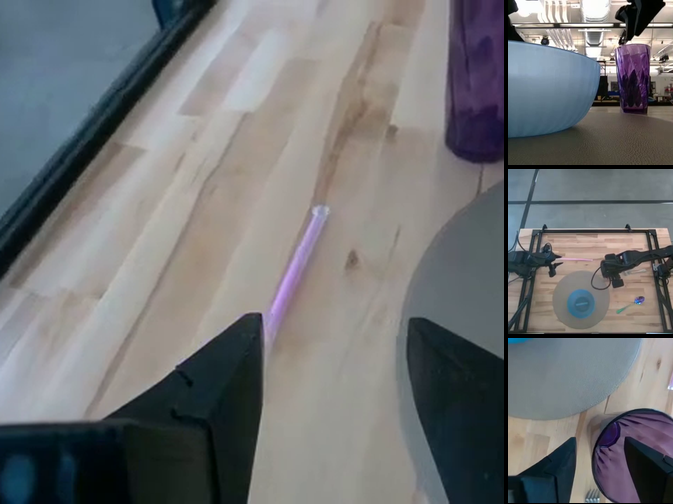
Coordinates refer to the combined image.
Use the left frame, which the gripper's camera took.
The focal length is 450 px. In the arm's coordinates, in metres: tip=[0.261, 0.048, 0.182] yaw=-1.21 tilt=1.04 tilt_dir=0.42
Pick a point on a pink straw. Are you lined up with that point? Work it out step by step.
Pink straw: pixel (296, 266)
Spot straight below the gripper: (353, 499)
Error right in the image ≈ -0.031 m
Error up in the image ≈ 0.156 m
Image right, in the arm's axes = (cos(yaw), sin(yaw)) = (cos(-1.21), sin(-1.21)) = (0.353, -0.936)
Image up, in the arm's axes = (-sin(yaw), cos(yaw)) = (0.936, 0.353)
Move = error right × image right + error up × image up = -0.031 × (0.353, -0.936) + 0.156 × (0.936, 0.353) = (0.135, 0.084) m
New position = tip + move = (0.261, 0.048) + (0.135, 0.084) = (0.396, 0.132) m
Length of the move = √(0.135² + 0.084²) = 0.159 m
Lined up (within 0.02 m)? 0.159 ≥ 0.02, so no
